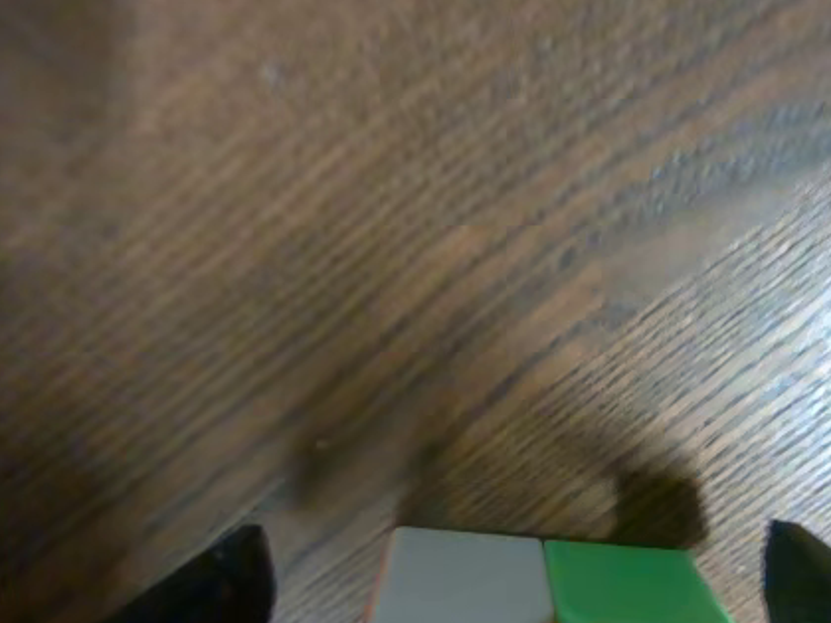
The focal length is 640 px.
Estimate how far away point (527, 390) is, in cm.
10.5
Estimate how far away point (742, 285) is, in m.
0.103
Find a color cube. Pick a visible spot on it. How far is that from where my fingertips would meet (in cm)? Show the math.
Where the fingertips would meet: at (499, 561), depth ≈ 9.5 cm
Color cube: at (491, 602), depth ≈ 8.7 cm
Ahead = object depth − fingertip depth = 8.7 − 9.5 = -0.8 cm
Right of the fingertips ≈ -0.1 cm
Down from the fingertips ≈ 0.3 cm
Straight-line distance = √(ahead² + right² + down²) = √((-0.8)² + (-0.1)² + 0.3²) = 0.9 cm
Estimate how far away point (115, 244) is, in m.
0.101
